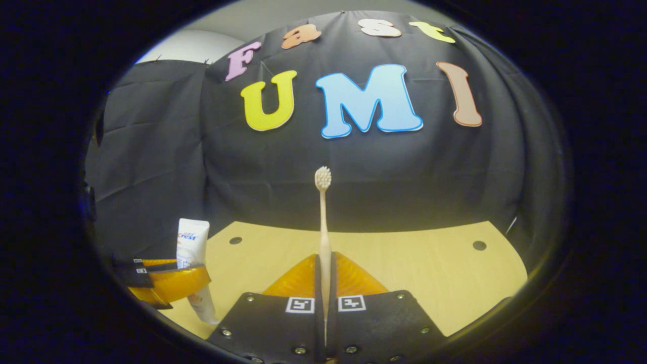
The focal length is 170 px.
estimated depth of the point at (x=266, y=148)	0.686 metres
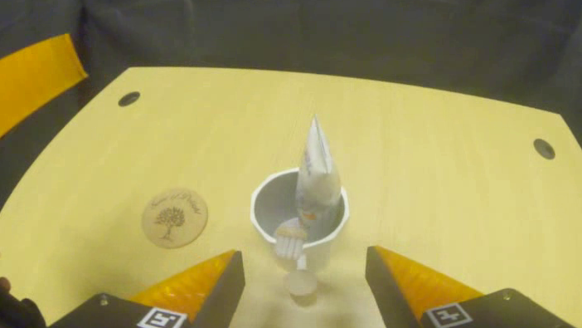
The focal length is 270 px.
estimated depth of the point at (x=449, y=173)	0.315 metres
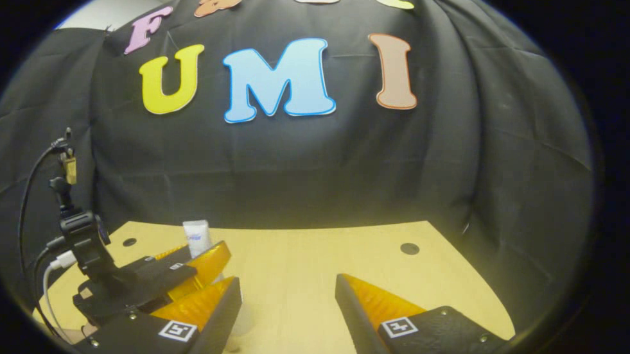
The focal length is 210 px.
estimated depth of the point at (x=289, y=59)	0.545 metres
